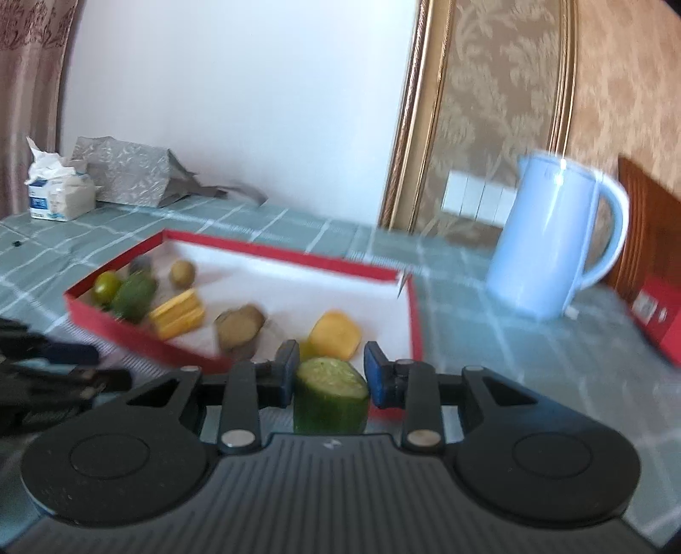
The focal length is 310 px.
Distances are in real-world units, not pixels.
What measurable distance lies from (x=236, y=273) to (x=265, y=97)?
56.9 centimetres

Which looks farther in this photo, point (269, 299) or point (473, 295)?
point (473, 295)

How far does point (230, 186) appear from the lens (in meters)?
0.722

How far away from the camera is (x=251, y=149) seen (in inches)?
30.48

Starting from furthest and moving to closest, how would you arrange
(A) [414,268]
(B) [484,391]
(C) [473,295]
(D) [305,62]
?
(D) [305,62], (A) [414,268], (C) [473,295], (B) [484,391]

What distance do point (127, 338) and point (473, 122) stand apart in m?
0.714

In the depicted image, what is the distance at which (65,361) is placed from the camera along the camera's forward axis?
0.163 metres

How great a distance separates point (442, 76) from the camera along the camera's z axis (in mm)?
558

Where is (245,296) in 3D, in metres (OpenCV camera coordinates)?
(-0.090, 0.028, 0.329)

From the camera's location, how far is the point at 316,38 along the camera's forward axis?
639 mm

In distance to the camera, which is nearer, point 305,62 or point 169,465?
point 169,465

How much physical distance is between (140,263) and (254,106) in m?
0.606

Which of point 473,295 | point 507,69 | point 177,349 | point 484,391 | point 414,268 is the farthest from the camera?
point 507,69

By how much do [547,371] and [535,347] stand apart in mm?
46

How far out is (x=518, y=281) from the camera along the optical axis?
0.410m

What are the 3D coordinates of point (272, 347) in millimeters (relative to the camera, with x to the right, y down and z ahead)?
(-50, 67, 264)

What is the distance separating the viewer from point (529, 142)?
22.88 inches

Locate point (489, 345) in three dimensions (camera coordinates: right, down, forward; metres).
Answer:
(0.178, 0.085, 0.319)

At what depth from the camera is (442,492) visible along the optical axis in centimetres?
4.1

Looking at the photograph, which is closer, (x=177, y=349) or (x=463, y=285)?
(x=177, y=349)

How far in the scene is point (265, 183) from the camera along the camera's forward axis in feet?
2.639

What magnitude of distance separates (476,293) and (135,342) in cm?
43.1

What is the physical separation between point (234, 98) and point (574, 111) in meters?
0.897
